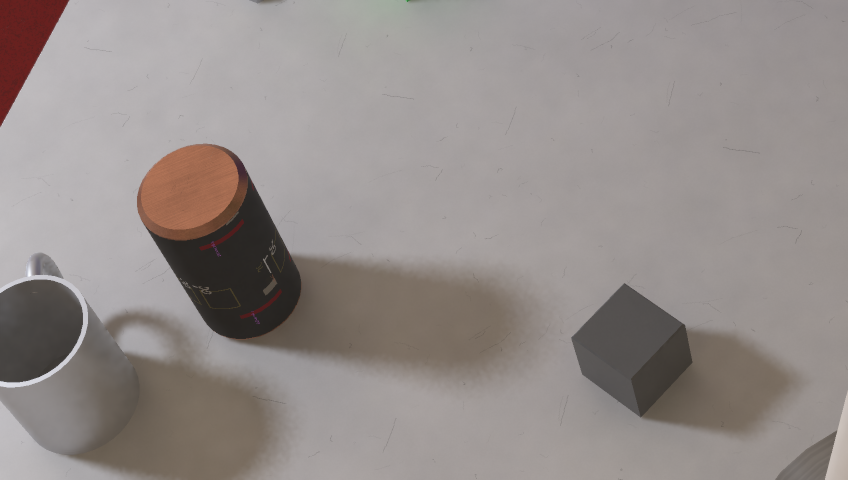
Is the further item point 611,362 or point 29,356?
point 29,356

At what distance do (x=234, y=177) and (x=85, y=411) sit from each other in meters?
0.168

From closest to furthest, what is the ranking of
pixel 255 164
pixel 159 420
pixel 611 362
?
pixel 611 362
pixel 159 420
pixel 255 164

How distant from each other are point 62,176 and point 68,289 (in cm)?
17.6

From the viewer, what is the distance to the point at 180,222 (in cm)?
103.1

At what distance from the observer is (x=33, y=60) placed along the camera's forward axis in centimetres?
256.6

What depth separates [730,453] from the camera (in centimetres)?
101.6

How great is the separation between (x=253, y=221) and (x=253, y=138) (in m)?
0.170

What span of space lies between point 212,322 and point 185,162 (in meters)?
0.113

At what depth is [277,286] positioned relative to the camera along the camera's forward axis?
1.099 meters

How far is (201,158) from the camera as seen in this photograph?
1.053 m

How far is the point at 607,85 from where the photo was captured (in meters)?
1.172

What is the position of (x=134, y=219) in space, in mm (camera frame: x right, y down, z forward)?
(-189, -13, 1197)

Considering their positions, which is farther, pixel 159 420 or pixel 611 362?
pixel 159 420

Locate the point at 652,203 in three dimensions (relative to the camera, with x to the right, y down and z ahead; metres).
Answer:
(0.139, -0.022, 1.116)

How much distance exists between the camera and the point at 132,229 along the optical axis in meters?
1.193

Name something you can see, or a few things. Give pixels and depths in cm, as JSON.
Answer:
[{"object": "mug", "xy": [80, 383], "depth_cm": 105.8}]

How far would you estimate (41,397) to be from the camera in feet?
3.445
